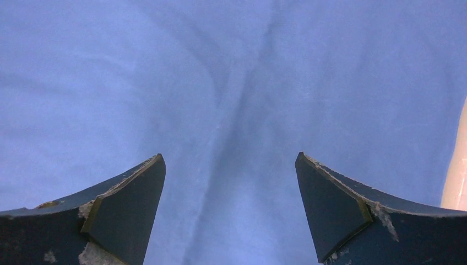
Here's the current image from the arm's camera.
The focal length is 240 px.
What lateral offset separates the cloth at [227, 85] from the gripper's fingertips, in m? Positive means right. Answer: -0.003
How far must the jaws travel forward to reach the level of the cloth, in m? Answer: 0.111
